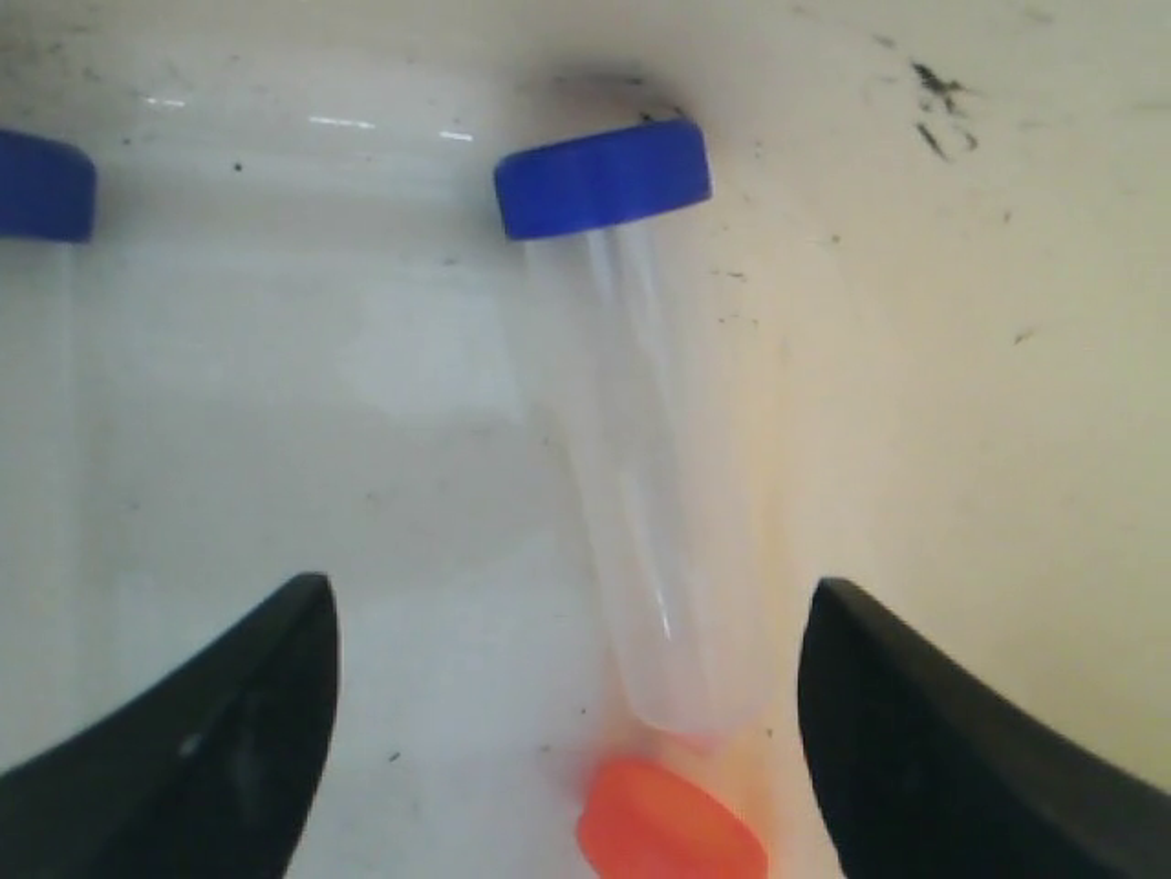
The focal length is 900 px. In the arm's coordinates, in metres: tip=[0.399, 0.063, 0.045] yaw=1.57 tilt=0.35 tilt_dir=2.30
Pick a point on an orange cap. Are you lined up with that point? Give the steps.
Orange cap: pixel (666, 830)
Going straight down, the gripper lands at: (510, 545)
Offset right in the picture ~ 0.025 m
Offset up in the picture ~ -0.046 m
Picture right, in the arm's axes = (cos(yaw), sin(yaw)) = (cos(1.57), sin(1.57)) = (0.001, 1.000)
Picture up, in the arm's axes = (-sin(yaw), cos(yaw)) = (-1.000, 0.001)
Move = offset right * picture right + offset up * picture up = 0.025 * (0.001, 1.000) + (-0.046) * (-1.000, 0.001) = (0.046, 0.025) m
New position = tip + move = (0.399, 0.063) + (0.046, 0.025) = (0.445, 0.088) m
Length of the move = sqrt(0.046**2 + 0.025**2) = 0.052 m
Lined up (within 0.02 m)? 0.052 >= 0.02, so no
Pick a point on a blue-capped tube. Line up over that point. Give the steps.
Blue-capped tube: pixel (632, 531)
Going straight down, the gripper lands at: (510, 545)
Offset right in the picture ~ 0.023 m
Offset up in the picture ~ 0.002 m
Picture right, in the arm's axes = (cos(yaw), sin(yaw)) = (cos(1.57), sin(1.57)) = (0.001, 1.000)
Picture up, in the arm's axes = (-sin(yaw), cos(yaw)) = (-1.000, 0.001)
Move = offset right * picture right + offset up * picture up = 0.023 * (0.001, 1.000) + 0.002 * (-1.000, 0.001) = (-0.002, 0.023) m
New position = tip + move = (0.399, 0.063) + (-0.002, 0.023) = (0.397, 0.086) m
Length of the move = sqrt((-0.002)**2 + 0.023**2) = 0.023 m
Lined up to begin with (within 0.02 m)? 0.023 >= 0.02, so no
